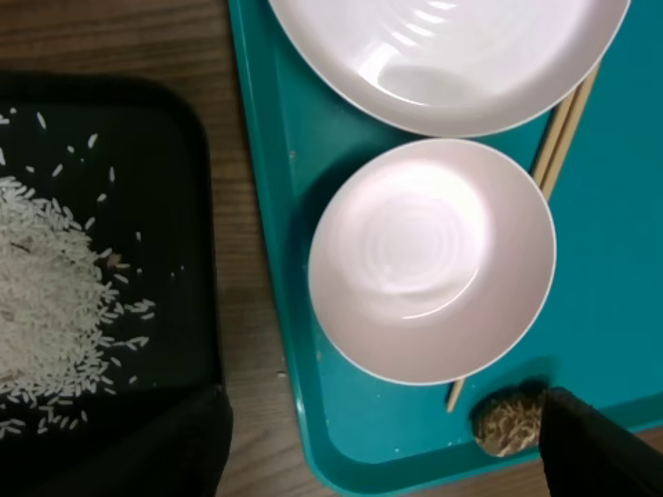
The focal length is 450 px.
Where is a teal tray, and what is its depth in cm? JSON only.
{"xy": [627, 343], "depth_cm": 30.9}
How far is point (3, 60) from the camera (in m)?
0.19
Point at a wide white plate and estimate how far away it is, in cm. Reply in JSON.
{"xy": [456, 68], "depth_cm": 22.7}
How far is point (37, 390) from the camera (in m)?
0.22
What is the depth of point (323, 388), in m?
0.26
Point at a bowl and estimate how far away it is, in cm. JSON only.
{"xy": [431, 269], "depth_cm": 25.0}
